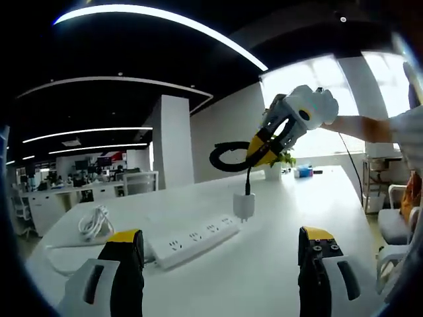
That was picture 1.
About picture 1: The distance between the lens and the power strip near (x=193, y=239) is 22.9 centimetres.
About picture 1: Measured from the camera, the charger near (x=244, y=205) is 24.6 centimetres away.
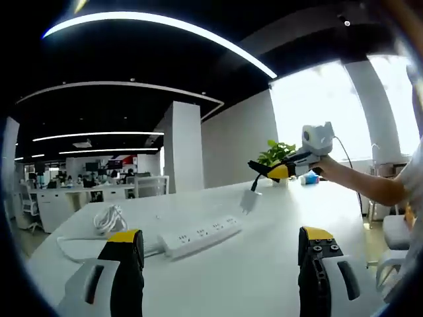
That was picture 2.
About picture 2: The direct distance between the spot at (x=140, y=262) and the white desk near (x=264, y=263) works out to 19.1 centimetres.
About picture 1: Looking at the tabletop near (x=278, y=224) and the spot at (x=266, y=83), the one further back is the spot at (x=266, y=83).
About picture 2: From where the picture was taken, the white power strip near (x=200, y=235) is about 26.6 centimetres away.
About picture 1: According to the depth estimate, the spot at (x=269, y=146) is 24.7 centimetres from the camera.
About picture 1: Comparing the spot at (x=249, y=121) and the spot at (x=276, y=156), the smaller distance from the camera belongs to the spot at (x=276, y=156).
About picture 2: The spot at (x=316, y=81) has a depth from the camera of 162.3 centimetres.
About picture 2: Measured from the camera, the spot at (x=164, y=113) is 344.7 centimetres away.
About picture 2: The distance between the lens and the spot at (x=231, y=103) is 305.1 centimetres.
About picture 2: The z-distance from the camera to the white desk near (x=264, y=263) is 17.6 centimetres.
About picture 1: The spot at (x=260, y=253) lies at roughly 19.5 centimetres from the camera.
